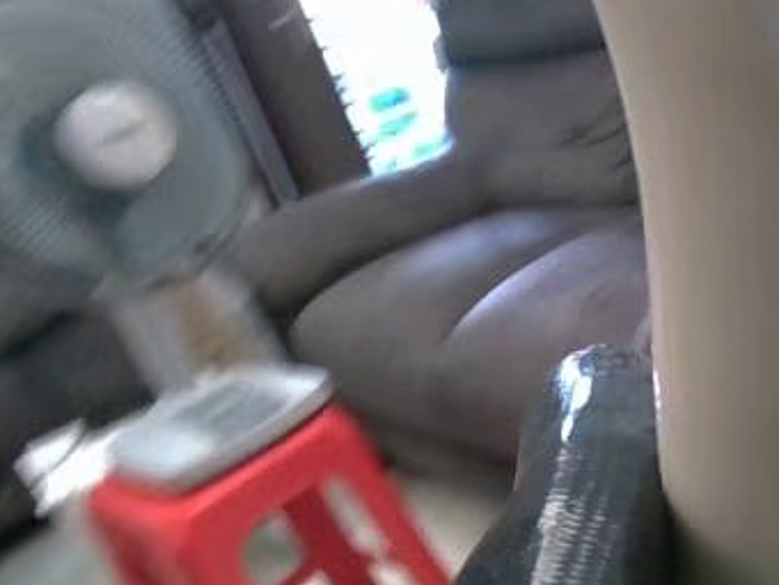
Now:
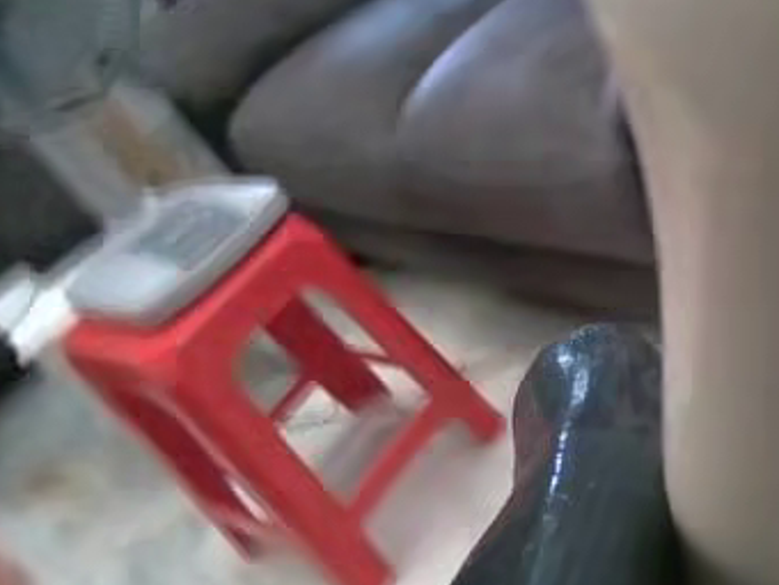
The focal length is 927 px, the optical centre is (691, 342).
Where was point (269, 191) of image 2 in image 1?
[316, 381]
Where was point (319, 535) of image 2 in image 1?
out of view
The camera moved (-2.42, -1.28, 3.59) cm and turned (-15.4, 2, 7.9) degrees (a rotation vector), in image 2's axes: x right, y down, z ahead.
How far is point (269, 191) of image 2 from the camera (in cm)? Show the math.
In image 1: (316, 381)
Lens distortion: small
Without the rotation = (316, 381) rotated by (15.4, -2, -7.9) degrees = (262, 184)
Shift in x = 262 - 269 = -7 px, too small to triangulate
Estimated depth ≈ 106.3 cm
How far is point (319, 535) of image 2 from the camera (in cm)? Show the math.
In image 1: out of view, so can't triangulate
Estimated depth ≈ 107.2 cm
